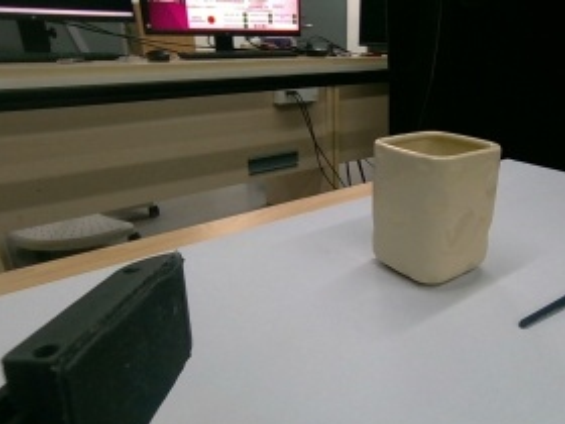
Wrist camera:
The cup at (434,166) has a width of 3.8 inches.
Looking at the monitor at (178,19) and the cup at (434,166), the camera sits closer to the cup.
